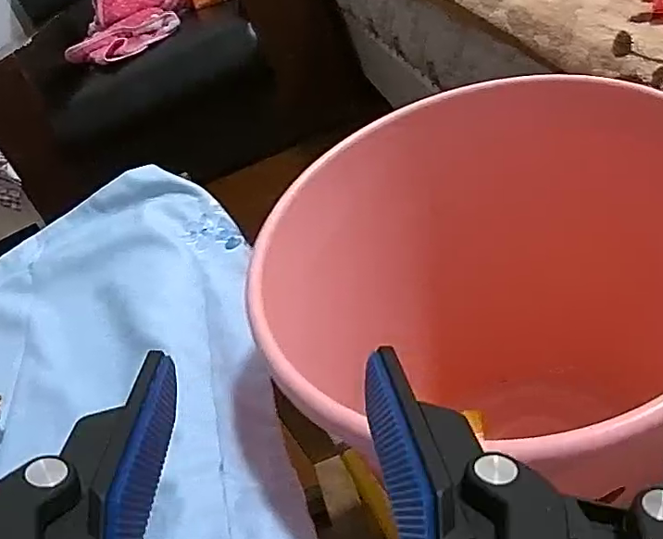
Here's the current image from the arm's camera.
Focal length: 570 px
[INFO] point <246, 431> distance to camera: 9 inches.
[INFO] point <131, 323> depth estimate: 12 inches.
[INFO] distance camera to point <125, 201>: 15 inches.
